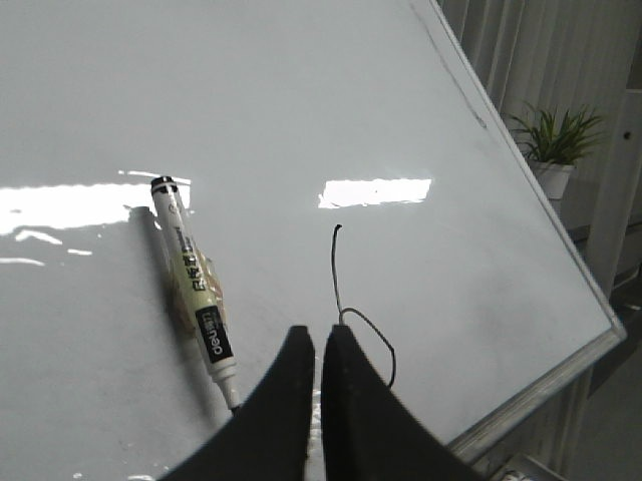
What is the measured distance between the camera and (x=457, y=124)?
60.9 centimetres

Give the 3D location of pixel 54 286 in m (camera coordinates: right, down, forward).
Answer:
(-0.133, 0.033, 0.250)

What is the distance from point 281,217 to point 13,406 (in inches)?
7.81

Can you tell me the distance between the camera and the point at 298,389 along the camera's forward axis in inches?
3.30

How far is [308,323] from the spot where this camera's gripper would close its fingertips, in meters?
0.219

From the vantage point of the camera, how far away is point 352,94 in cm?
49.7

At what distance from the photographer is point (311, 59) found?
0.480 meters

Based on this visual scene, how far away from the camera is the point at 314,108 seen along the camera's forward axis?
448 millimetres

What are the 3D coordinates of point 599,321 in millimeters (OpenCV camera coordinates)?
(330, 120, 594)

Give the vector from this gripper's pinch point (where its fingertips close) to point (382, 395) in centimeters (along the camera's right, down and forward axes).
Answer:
(1.1, -0.4, -3.3)

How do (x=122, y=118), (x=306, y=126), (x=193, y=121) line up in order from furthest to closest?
(x=306, y=126) → (x=193, y=121) → (x=122, y=118)

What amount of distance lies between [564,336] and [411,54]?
37.0 cm

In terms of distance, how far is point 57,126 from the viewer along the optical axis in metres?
0.289

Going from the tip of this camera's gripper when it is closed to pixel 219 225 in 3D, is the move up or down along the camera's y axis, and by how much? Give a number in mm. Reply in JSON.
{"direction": "up", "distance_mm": 29}

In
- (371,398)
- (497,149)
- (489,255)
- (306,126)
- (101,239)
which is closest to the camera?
(371,398)

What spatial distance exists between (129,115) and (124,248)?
0.095 metres

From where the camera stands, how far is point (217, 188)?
1.114 ft

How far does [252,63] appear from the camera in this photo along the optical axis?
422mm

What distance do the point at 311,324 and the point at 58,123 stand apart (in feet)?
0.649

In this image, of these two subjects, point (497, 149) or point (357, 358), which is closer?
point (357, 358)

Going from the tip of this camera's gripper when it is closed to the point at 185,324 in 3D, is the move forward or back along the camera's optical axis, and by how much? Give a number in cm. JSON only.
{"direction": "forward", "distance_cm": 15.5}

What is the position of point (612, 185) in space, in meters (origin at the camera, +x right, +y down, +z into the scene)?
(0.351, -0.042, 0.603)

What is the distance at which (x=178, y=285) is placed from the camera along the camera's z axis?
0.887 feet

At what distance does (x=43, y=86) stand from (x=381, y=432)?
0.992 feet

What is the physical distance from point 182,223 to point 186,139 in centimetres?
8.8

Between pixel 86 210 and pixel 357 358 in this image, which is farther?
pixel 86 210
